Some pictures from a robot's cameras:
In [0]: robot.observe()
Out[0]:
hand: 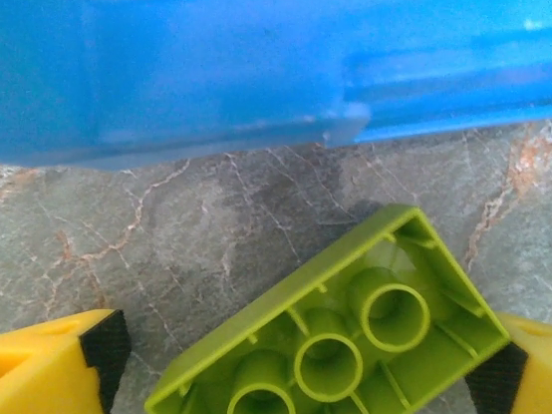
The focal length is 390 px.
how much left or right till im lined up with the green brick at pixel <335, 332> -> right 0.3 in
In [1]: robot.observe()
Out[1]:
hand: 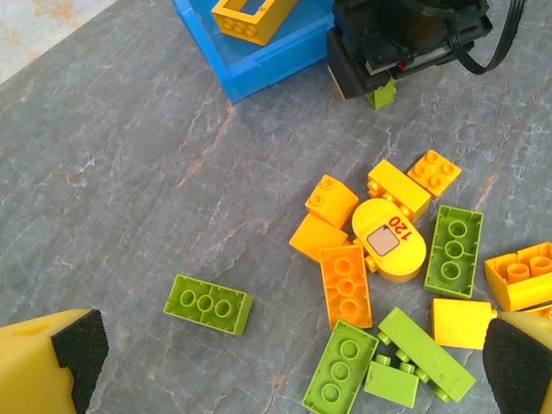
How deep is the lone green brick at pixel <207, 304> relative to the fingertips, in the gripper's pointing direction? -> 6.7 in
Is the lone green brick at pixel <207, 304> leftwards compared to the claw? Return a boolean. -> true
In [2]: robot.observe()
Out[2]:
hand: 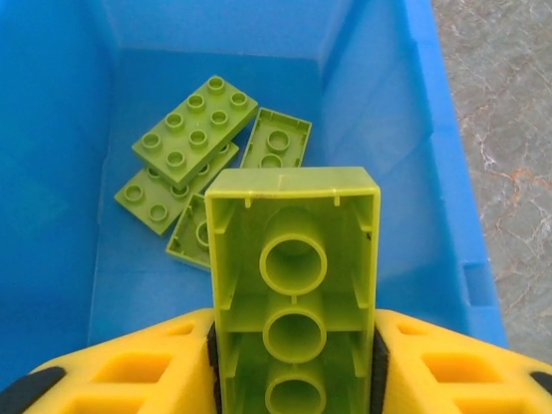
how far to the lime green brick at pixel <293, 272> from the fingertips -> 0.7 in
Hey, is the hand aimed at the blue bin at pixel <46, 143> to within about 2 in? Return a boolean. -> false
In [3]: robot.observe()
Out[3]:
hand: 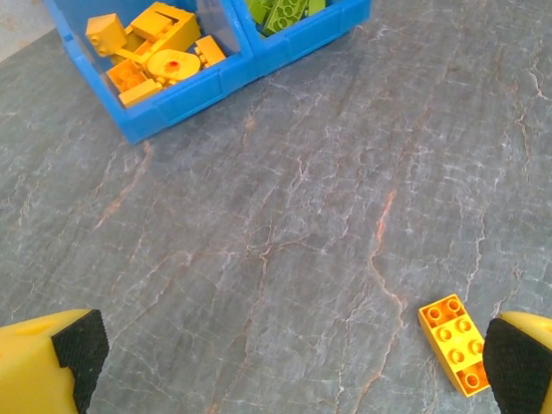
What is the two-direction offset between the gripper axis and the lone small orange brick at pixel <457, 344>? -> right 4.6 in / down 6.1 in
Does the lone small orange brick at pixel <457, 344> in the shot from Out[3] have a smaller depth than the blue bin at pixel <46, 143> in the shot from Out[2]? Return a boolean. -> false
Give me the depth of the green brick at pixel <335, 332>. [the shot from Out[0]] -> 3.0 in
